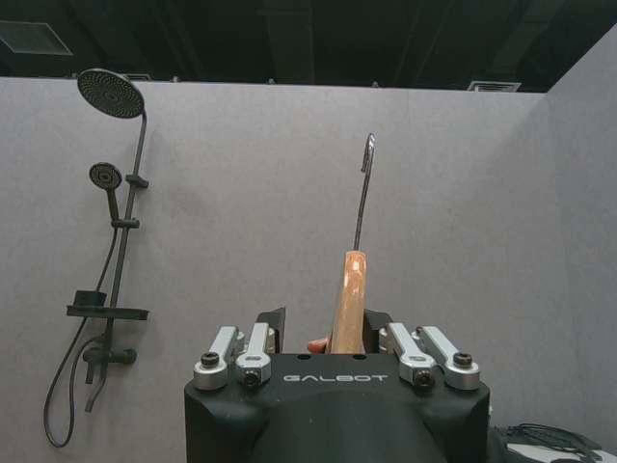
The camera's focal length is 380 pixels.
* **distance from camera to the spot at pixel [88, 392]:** 1421 millimeters
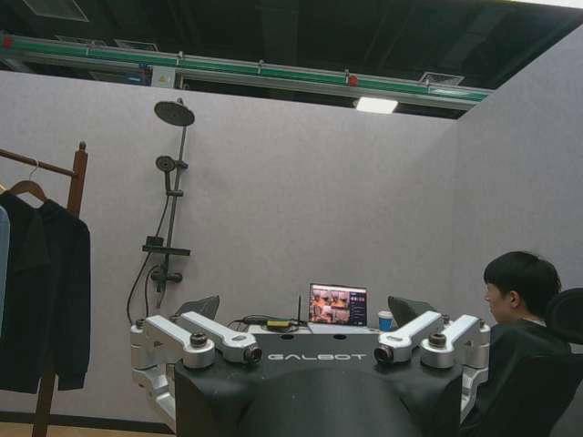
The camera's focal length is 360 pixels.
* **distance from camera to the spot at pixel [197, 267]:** 2235 millimeters
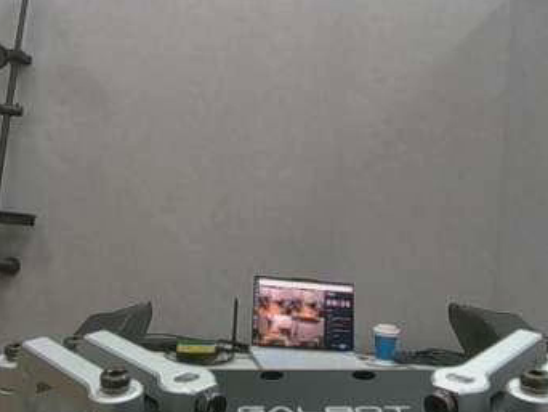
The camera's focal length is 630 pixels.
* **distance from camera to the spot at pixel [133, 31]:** 2210 millimeters
